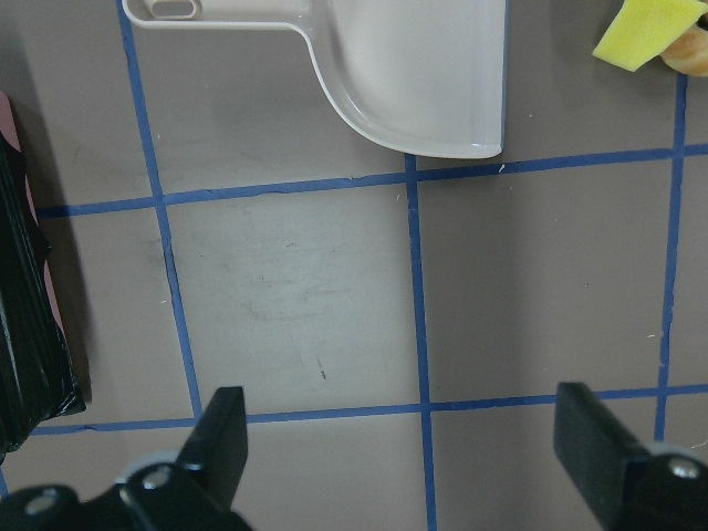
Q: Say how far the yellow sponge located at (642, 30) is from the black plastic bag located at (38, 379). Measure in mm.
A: 594
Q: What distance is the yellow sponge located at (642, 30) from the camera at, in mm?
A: 404
